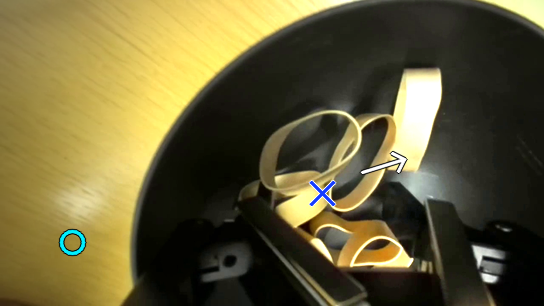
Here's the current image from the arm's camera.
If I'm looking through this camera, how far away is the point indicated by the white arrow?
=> around 16.2cm
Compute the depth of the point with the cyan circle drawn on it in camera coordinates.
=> around 16.8cm
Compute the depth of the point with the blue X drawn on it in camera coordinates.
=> around 16.8cm
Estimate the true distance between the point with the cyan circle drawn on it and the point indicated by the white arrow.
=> around 18.2cm
